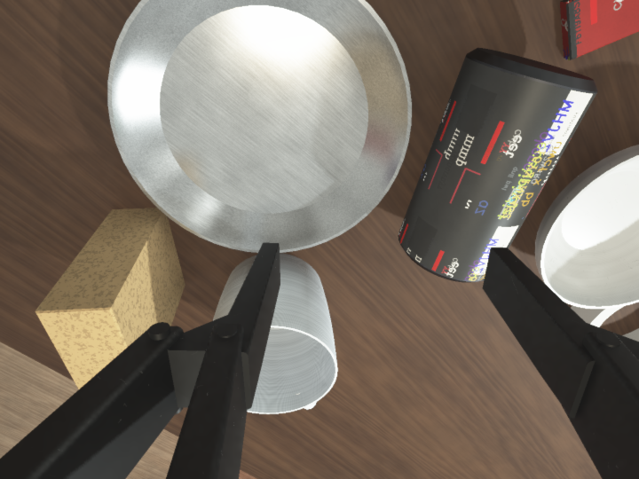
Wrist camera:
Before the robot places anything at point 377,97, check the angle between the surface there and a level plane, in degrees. around 36°
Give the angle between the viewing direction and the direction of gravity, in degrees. around 34°
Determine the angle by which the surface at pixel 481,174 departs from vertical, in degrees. around 60°
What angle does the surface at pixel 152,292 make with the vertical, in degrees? around 0°
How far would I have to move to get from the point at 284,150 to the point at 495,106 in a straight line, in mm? around 124 mm
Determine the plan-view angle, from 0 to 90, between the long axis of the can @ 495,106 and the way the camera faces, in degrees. around 17°
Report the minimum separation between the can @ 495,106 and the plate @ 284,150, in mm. around 13 mm
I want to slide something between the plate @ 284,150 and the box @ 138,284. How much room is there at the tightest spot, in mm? around 8 mm
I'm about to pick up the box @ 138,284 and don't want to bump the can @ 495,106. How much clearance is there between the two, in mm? around 156 mm
